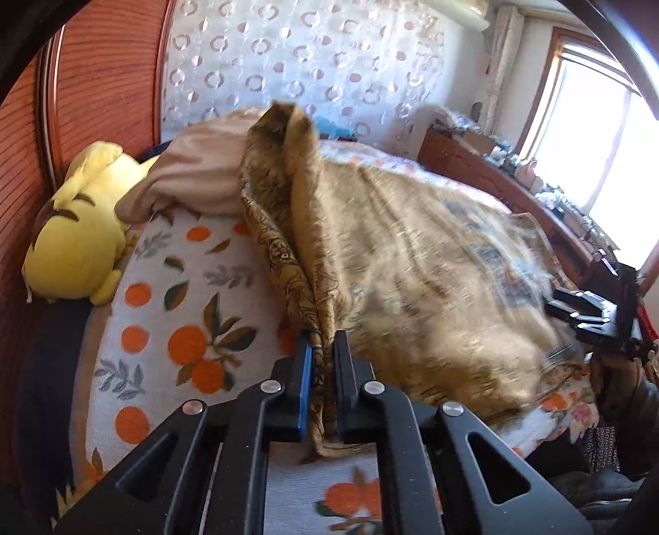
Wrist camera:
The camera sees the spot at <492, 224> at a depth of 34.0 cm.
The camera sees the cloth at pixel <412, 264> at a depth of 20.0 cm.
The camera sees the bed at pixel <173, 313> at a depth of 13.1 cm.
The camera sees the beige blanket at pixel <198, 173> at a depth of 18.8 cm.
The camera sees the spot at <484, 397> at a depth of 11.0 cm.
